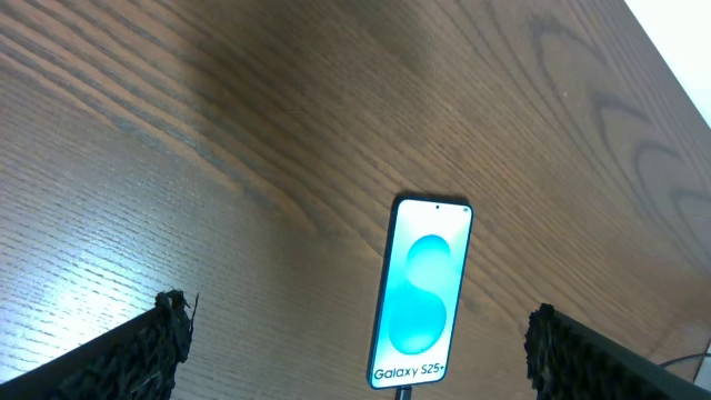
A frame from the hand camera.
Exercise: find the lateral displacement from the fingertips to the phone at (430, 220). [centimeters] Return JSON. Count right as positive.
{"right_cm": 5.8}
